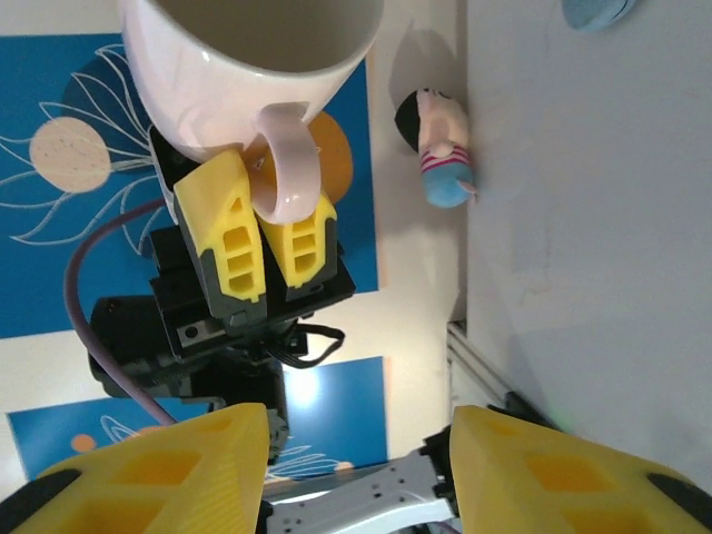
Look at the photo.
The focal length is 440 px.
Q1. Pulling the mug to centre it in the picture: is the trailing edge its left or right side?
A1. left

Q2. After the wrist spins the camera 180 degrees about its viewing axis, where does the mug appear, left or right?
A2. right

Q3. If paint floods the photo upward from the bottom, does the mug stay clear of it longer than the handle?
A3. yes

